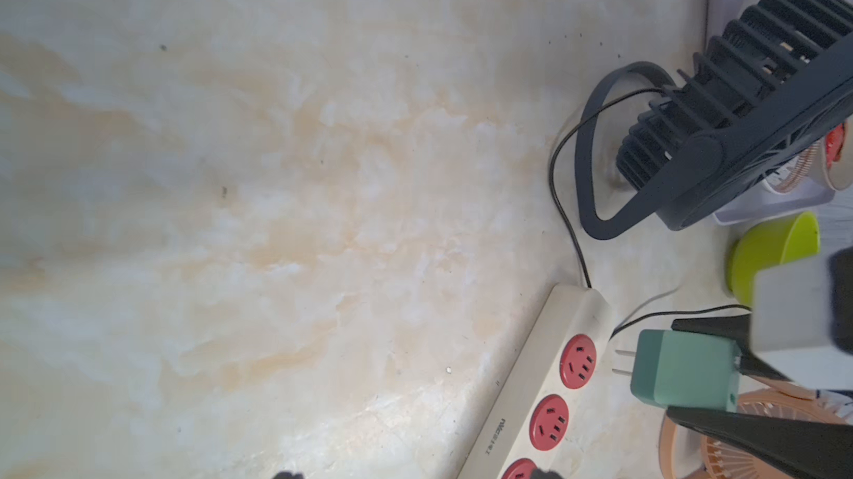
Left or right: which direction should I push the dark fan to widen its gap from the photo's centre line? right
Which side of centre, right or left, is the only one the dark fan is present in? right
